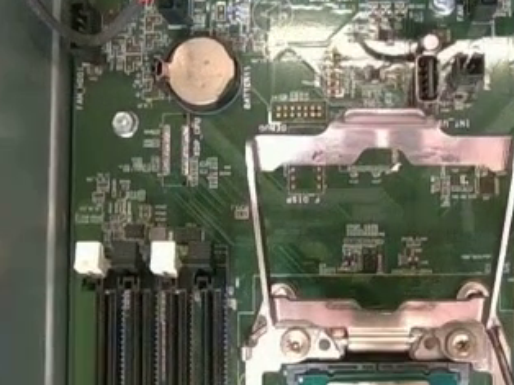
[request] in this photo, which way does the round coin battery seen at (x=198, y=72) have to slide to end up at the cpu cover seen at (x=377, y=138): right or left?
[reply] right
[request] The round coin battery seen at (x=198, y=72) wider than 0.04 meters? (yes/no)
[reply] no
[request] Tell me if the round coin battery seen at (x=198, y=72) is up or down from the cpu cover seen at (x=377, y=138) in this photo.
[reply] up
